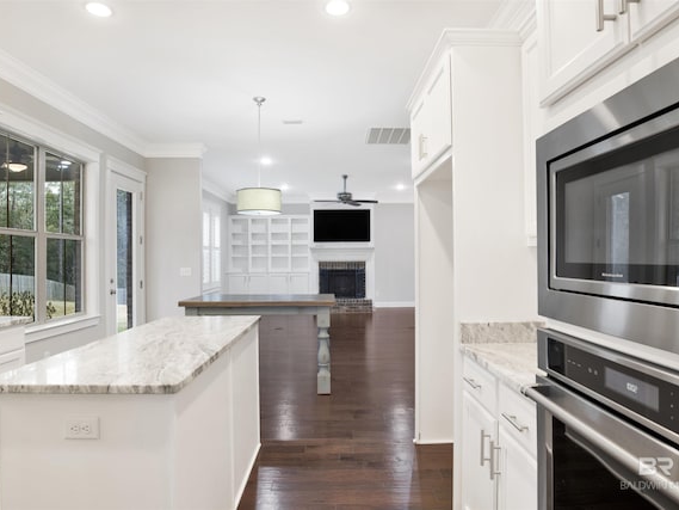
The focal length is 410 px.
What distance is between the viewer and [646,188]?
0.75 m

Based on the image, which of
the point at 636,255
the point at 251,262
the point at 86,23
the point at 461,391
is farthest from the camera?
the point at 251,262

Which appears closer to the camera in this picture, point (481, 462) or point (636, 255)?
point (636, 255)

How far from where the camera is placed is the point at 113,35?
275 cm

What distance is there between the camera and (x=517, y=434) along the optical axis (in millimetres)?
1412

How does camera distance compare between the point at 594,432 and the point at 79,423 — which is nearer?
the point at 594,432

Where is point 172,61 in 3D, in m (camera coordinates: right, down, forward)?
(-1.27, -1.47, 3.10)

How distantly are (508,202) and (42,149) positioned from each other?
3985 millimetres

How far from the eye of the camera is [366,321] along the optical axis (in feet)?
26.9

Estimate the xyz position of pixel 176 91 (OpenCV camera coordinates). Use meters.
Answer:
(-1.47, -1.47, 3.65)

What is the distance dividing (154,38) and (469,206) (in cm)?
240

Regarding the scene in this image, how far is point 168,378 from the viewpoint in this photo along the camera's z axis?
135 centimetres

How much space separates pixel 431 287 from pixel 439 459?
1117 mm

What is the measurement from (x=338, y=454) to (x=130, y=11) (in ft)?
10.2

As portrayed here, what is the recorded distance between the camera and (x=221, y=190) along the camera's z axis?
29.5 ft

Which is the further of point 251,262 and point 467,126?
point 251,262

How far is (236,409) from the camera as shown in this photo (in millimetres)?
2201

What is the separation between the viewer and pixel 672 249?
69 cm

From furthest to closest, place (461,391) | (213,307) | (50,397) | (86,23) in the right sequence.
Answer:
(213,307), (86,23), (461,391), (50,397)

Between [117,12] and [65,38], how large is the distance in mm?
608

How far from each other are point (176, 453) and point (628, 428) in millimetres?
1256

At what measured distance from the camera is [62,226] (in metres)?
4.05

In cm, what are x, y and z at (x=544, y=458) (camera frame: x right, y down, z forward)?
(56, 55, 112)
